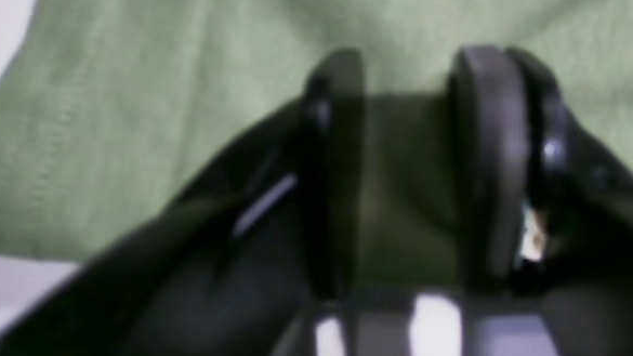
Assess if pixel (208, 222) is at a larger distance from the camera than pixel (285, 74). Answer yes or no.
no
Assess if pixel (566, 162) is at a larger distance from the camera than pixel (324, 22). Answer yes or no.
no
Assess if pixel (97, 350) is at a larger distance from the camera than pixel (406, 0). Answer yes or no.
no
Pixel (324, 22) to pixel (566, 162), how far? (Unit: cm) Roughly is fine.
7 centimetres
